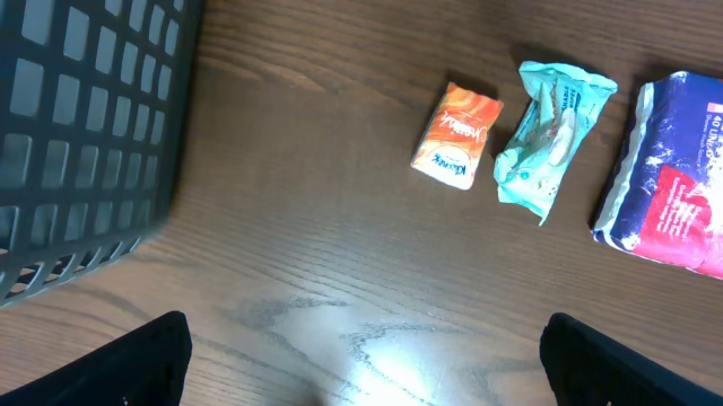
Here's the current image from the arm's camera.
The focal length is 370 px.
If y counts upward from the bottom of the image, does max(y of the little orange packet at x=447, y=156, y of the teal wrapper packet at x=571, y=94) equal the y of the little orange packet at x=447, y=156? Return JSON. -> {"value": "no"}
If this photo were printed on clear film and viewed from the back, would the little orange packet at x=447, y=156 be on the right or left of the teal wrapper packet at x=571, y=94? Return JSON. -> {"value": "right"}
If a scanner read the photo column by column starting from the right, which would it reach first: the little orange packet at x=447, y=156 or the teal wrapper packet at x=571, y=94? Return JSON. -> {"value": "the teal wrapper packet"}
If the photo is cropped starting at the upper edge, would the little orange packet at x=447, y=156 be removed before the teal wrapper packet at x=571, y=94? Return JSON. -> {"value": "no"}
